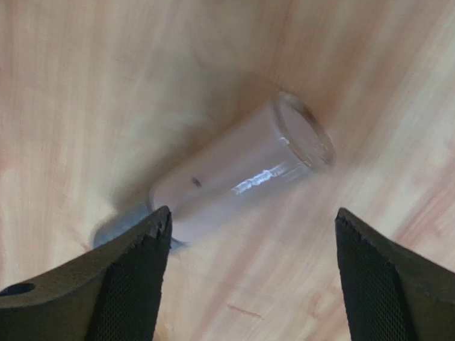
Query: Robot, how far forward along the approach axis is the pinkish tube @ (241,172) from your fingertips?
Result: 0.6 centimeters
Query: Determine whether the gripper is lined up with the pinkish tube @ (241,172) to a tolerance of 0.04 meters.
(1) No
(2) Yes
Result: (2) Yes
